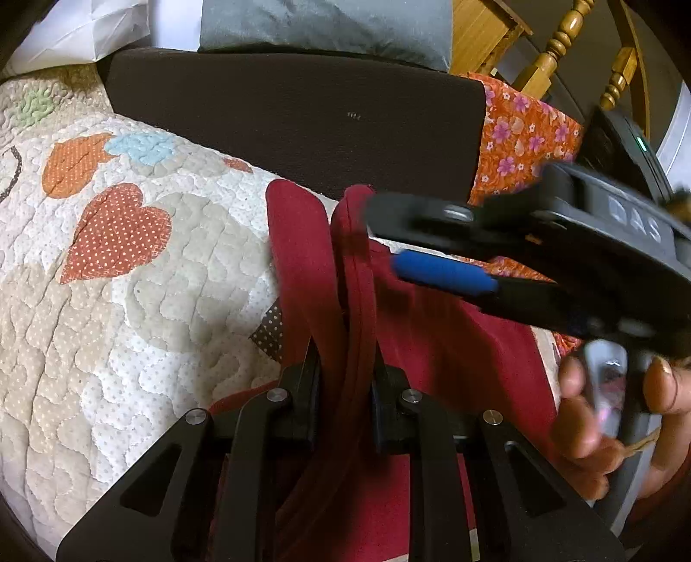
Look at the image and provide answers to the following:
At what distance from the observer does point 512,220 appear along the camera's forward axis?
67 mm

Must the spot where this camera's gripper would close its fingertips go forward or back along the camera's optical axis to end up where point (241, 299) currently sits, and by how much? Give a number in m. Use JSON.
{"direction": "forward", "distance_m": 0.041}

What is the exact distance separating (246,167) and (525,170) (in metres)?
0.41

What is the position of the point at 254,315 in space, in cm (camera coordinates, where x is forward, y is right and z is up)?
(17.1, -5.8, -2.1)

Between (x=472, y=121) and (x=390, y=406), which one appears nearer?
(x=390, y=406)

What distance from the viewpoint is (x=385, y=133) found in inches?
11.81

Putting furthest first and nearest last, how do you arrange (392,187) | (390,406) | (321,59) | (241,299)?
1. (392,187)
2. (321,59)
3. (241,299)
4. (390,406)

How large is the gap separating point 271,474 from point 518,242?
0.320 ft

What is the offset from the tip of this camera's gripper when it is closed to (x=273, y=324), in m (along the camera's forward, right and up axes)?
(0.045, -0.046, 0.007)

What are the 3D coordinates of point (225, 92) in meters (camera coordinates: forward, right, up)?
(0.247, -0.146, 0.240)

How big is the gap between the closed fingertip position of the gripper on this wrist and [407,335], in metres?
0.08

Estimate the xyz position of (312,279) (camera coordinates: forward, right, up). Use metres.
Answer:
(0.130, -0.014, 0.002)

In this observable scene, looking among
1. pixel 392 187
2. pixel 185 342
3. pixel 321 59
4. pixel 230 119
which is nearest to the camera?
pixel 185 342

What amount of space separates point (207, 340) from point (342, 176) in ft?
0.90

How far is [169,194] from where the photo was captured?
18.1cm

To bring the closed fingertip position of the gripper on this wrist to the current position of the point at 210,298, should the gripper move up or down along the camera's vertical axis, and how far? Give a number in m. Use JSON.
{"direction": "up", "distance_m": 0.025}

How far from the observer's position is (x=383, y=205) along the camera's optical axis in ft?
0.33

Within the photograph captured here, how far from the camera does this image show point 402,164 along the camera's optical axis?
1.076ft

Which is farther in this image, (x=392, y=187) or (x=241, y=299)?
(x=392, y=187)

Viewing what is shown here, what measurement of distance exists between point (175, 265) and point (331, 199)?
9.19 inches

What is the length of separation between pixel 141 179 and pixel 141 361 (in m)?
0.16

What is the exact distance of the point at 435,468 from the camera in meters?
0.05

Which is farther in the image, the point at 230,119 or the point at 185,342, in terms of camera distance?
the point at 230,119

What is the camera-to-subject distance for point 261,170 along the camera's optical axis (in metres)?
0.30

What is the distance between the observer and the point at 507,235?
0.245ft

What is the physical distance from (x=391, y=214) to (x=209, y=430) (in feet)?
0.32

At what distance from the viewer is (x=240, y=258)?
18.9 centimetres
